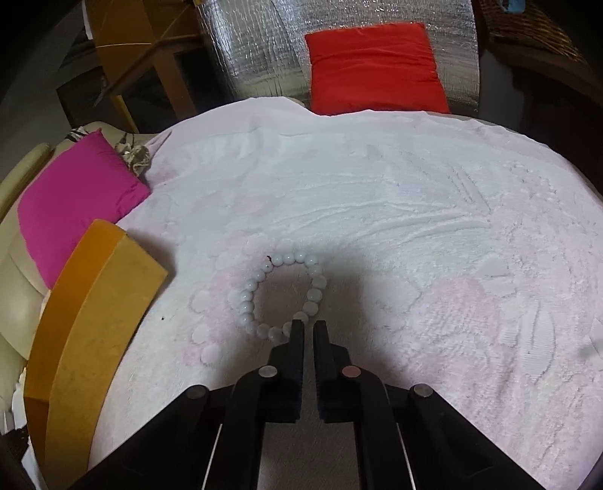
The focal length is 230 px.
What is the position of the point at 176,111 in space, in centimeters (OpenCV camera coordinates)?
(-49.1, -59.2, 64.0)

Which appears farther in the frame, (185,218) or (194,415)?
(185,218)

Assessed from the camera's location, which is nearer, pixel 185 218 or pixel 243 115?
pixel 185 218

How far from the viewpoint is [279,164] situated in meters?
0.293

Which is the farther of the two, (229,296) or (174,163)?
(174,163)

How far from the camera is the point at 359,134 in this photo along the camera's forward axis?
12.12 inches

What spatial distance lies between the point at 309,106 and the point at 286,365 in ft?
2.234

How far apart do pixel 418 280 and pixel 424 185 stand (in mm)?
116

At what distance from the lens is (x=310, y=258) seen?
169 mm

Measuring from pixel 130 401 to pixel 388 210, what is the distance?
10.95 inches

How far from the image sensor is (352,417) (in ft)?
0.210

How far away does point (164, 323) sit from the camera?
17.2 cm

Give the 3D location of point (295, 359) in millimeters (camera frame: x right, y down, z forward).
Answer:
(-4, 38, 88)

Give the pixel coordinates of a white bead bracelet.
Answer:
(282, 297)

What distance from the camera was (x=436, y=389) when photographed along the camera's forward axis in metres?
0.094

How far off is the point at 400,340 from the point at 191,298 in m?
0.163

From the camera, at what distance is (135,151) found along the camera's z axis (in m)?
0.430

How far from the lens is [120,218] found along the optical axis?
1.299 feet
